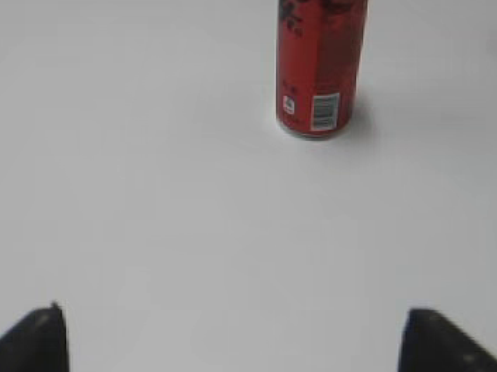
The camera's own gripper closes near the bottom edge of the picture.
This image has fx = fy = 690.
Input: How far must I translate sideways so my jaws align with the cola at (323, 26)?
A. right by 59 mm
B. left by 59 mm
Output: A
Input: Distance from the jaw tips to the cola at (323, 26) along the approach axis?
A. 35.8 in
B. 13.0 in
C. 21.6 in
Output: B
